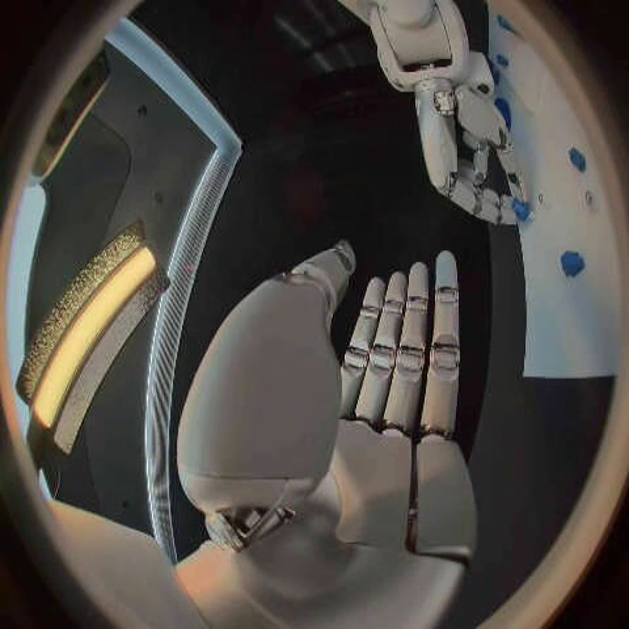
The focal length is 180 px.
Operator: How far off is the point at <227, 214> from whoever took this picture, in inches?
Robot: I'd say 44.9 inches.
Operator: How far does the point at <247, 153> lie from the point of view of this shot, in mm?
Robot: Close to 1291 millimeters.
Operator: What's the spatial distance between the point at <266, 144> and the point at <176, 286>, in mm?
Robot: Straight line: 1128 millimeters.
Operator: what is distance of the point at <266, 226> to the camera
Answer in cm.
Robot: I'd estimate 88.8 centimeters.
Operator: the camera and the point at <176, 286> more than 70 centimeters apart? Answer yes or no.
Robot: Yes
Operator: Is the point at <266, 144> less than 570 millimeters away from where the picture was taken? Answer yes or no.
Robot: No
